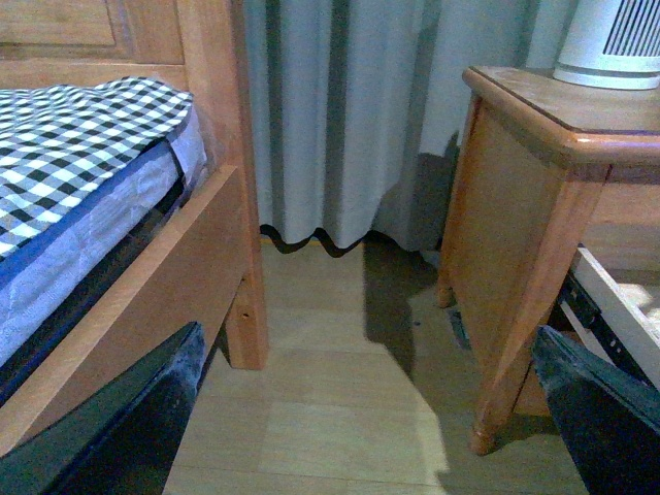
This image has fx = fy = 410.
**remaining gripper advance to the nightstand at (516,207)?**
37.0 cm

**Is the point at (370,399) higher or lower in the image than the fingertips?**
lower

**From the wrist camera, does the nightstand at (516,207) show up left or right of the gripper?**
right

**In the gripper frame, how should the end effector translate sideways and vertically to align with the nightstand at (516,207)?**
21.3 cm to the right, 12.7 cm down

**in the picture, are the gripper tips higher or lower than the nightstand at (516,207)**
lower

